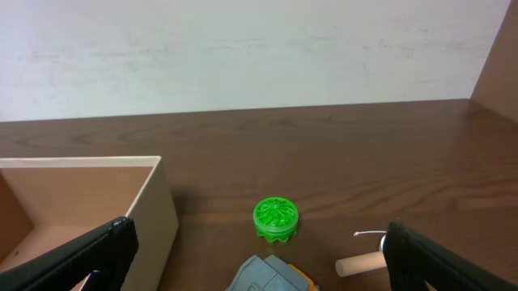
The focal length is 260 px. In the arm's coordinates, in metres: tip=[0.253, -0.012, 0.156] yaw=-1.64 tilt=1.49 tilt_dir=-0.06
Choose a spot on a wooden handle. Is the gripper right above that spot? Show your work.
Wooden handle: at (364, 263)
Spot straight below the gripper: below the picture
Offset right in the picture ~ 0.091 m
Offset up in the picture ~ 0.100 m
Picture right, in the arm's axes = (cos(yaw), sin(yaw)) = (cos(-1.64), sin(-1.64)) = (-0.069, -0.998)
Picture up, in the arm's axes = (-sin(yaw), cos(yaw)) = (0.998, -0.069)
Move = offset right * picture right + offset up * picture up = 0.091 * (-0.069, -0.998) + 0.100 * (0.998, -0.069) = (0.094, -0.098) m
New position = tip + move = (0.253, -0.012) + (0.094, -0.098) = (0.347, -0.110) m
Distance to move = sqrt(0.094**2 + (-0.098)**2) = 0.136 m
Lined up (within 0.02 m)? 0.136 >= 0.02, so no
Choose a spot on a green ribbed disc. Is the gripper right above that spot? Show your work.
Green ribbed disc: at (276, 212)
Spot straight below the gripper: below the picture
Offset right in the picture ~ 0.010 m
Offset up in the picture ~ 0.156 m
Picture right, in the arm's axes = (cos(yaw), sin(yaw)) = (cos(-1.64), sin(-1.64)) = (-0.069, -0.998)
Picture up, in the arm's axes = (-sin(yaw), cos(yaw)) = (0.998, -0.069)
Move = offset right * picture right + offset up * picture up = 0.010 * (-0.069, -0.998) + 0.156 * (0.998, -0.069) = (0.155, -0.021) m
New position = tip + move = (0.253, -0.012) + (0.155, -0.021) = (0.408, -0.033) m
Distance to move = sqrt(0.155**2 + (-0.021)**2) = 0.156 m
Lined up (within 0.02 m)? 0.156 >= 0.02, so no
